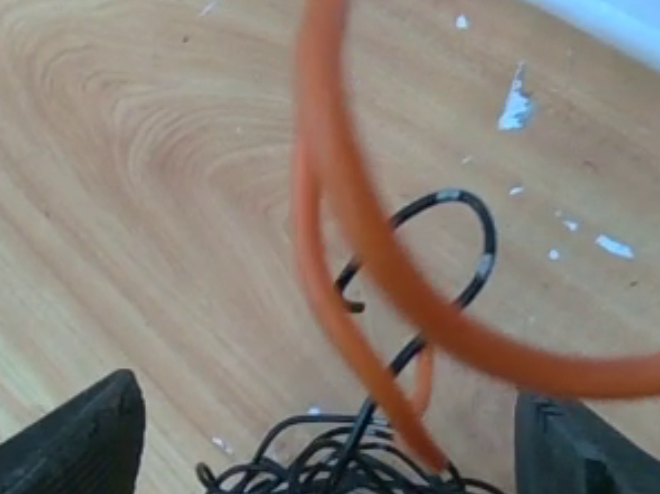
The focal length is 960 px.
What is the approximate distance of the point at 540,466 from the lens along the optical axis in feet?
0.423

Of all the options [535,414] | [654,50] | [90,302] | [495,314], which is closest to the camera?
[535,414]

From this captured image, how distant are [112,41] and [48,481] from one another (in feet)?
0.659

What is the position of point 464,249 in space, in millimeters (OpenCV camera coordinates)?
(32, 1, 225)

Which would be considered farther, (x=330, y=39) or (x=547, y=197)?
(x=330, y=39)

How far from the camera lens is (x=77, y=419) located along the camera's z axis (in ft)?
0.399

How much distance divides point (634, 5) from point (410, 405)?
99 mm

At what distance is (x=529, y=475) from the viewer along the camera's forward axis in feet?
0.453

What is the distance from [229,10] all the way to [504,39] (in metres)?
0.080

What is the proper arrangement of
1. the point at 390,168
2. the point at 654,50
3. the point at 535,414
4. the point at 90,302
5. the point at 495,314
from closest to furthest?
1. the point at 535,414
2. the point at 654,50
3. the point at 495,314
4. the point at 390,168
5. the point at 90,302

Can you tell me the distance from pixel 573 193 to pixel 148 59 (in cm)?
12.9

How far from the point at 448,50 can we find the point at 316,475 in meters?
0.109

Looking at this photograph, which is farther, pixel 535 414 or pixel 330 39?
pixel 330 39

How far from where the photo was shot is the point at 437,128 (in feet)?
0.775

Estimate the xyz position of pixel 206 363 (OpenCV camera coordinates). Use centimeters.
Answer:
(-3.1, 2.9, 24.3)

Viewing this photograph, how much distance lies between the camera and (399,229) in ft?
0.762

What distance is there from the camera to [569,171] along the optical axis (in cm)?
22.0

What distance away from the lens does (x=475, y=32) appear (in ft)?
0.786

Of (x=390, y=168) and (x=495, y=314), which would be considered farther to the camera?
(x=390, y=168)

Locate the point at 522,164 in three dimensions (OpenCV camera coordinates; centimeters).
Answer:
(4.5, -1.9, 22.5)

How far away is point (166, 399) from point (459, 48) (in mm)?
115

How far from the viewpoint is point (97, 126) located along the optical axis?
0.277 m

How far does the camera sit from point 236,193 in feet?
0.831
